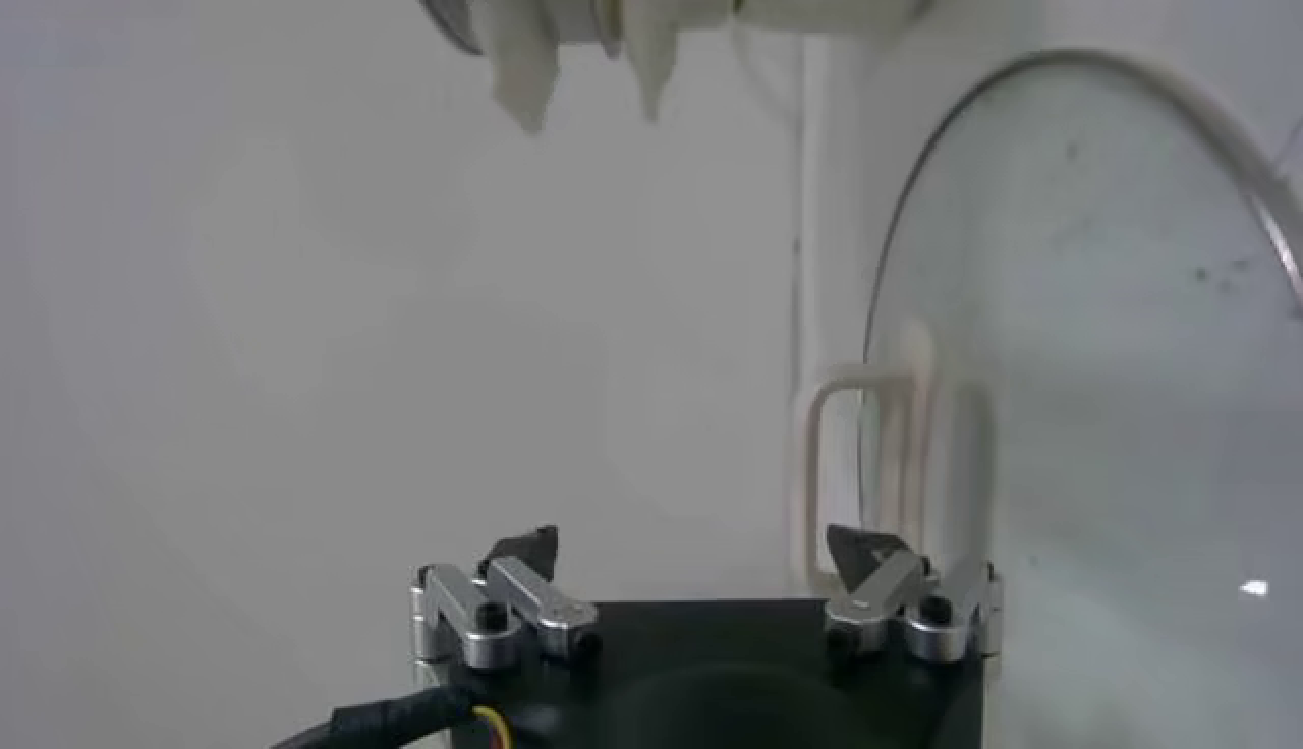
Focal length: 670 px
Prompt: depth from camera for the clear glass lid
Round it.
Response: 19 cm

